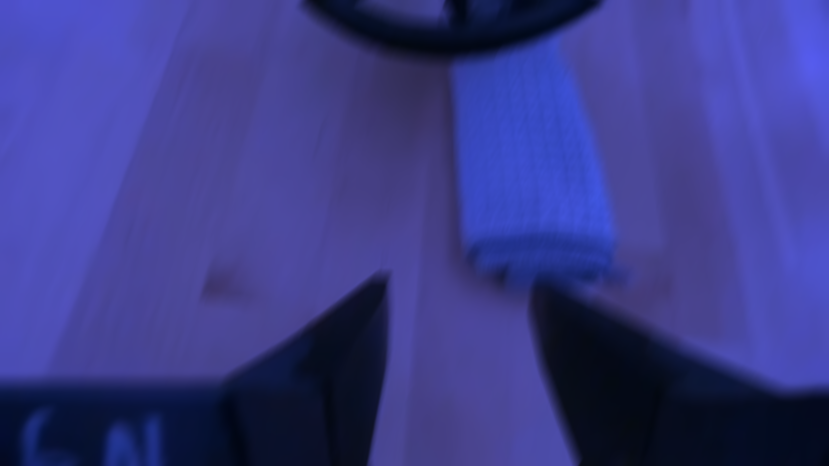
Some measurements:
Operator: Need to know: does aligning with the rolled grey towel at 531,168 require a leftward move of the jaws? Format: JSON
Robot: {"value": false}
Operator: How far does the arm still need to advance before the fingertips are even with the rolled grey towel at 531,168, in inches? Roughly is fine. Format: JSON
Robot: {"value_in": 4}
